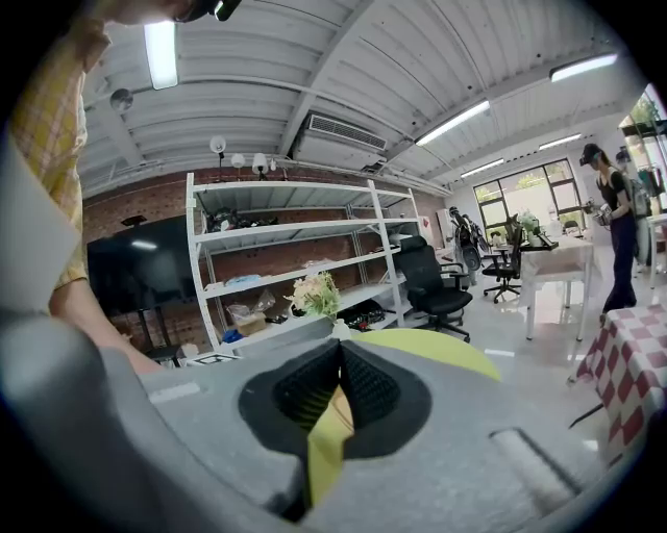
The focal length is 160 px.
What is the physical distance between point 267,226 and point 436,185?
493.0cm

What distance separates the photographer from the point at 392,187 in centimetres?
357.0

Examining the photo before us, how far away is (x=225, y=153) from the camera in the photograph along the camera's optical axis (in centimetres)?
176.2

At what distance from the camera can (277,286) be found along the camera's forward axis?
1934 millimetres

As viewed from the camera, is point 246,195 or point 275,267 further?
point 275,267

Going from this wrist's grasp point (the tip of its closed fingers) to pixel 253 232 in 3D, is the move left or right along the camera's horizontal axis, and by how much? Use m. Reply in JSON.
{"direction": "left", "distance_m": 0.695}

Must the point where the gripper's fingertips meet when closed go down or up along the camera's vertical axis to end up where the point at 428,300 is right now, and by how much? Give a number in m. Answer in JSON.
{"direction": "down", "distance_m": 0.320}

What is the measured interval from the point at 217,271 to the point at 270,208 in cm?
103.9

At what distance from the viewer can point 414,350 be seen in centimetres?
45.4

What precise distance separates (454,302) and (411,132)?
2.89 metres

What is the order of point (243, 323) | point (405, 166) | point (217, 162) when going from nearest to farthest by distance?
point (243, 323), point (217, 162), point (405, 166)

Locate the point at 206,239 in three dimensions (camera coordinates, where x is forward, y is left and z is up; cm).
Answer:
(105.5, 103.9, 19.4)

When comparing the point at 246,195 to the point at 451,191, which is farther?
the point at 451,191

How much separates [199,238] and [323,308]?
1.23m

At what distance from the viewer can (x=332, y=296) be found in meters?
0.50

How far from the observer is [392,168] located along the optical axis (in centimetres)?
290.8

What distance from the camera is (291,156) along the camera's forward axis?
218.0 cm

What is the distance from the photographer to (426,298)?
1.54m

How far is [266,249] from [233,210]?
2.440 ft

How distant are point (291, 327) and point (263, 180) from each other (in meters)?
1.47

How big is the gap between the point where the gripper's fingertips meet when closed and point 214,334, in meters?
1.39

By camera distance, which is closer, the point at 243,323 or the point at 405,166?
the point at 243,323

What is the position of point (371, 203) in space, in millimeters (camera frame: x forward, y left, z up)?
(2703, -631, 1092)

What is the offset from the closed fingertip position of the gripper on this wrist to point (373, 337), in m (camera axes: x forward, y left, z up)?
(0.496, -0.159, -0.248)

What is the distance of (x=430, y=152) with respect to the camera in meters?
2.75

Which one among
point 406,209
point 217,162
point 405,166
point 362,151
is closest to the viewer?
point 217,162

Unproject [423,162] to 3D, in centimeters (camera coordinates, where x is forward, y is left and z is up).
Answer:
(330.6, -220.8, 256.9)
